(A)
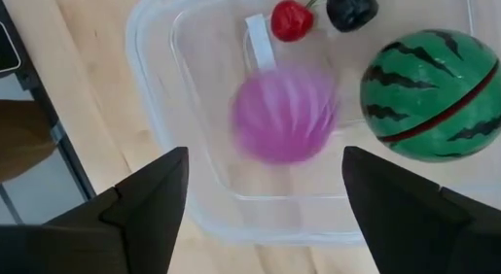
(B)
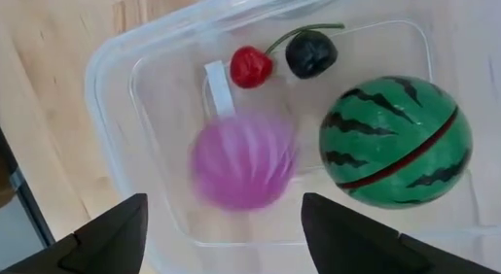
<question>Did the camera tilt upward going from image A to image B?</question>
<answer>yes</answer>
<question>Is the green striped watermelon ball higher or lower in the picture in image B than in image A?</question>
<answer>lower</answer>
